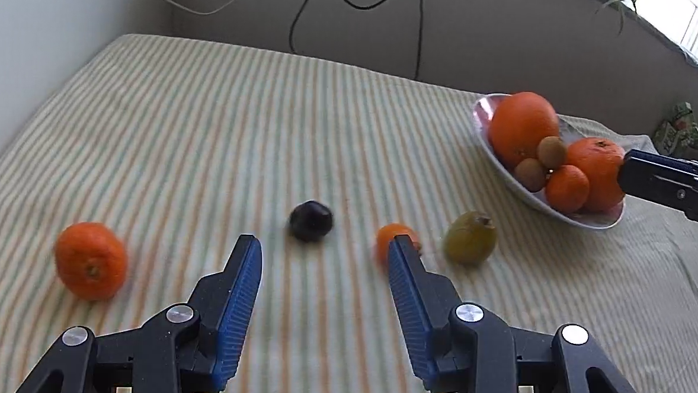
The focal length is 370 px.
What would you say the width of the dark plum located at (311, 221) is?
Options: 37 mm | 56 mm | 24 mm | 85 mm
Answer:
24 mm
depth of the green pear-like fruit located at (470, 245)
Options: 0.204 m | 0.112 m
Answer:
0.204 m
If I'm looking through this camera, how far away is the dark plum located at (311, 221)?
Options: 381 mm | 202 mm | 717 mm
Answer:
202 mm
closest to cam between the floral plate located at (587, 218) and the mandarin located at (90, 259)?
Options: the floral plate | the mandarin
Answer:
the mandarin
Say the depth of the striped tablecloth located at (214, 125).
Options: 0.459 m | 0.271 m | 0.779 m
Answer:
0.271 m
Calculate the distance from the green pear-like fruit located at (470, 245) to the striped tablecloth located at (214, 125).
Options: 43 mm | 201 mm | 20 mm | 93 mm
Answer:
201 mm
